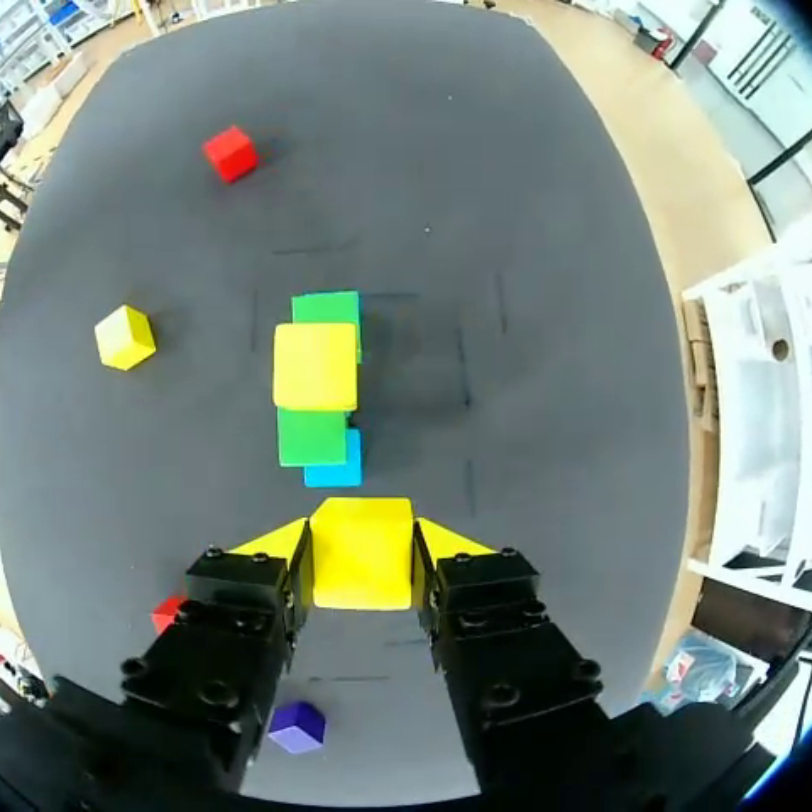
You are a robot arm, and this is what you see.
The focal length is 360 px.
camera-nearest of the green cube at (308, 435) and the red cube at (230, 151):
The green cube.
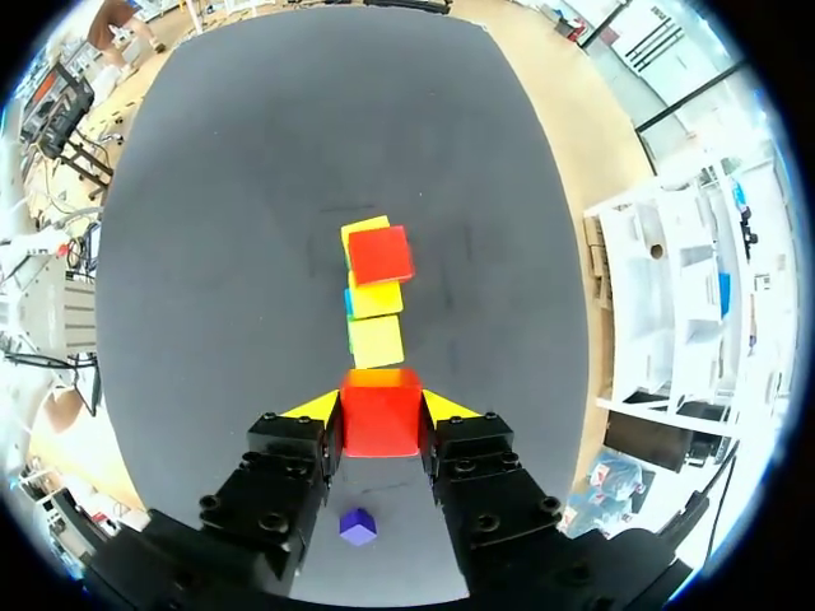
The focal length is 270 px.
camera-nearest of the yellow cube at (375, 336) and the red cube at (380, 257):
The red cube.
